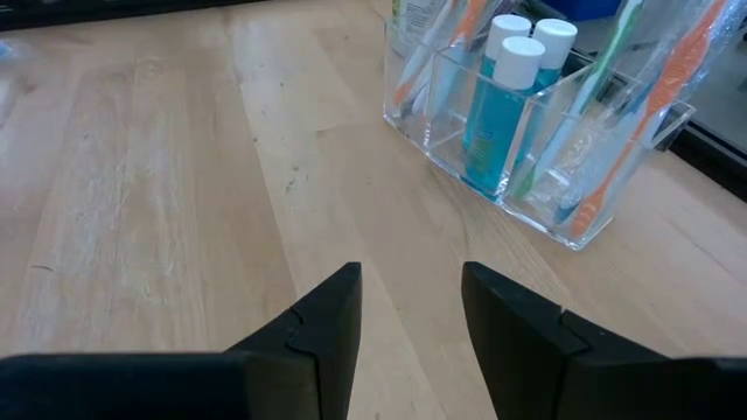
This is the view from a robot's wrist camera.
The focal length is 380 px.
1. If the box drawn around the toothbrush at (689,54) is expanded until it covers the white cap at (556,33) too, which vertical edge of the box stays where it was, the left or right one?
Right.
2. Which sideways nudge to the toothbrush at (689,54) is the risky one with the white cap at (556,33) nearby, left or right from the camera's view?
Left.
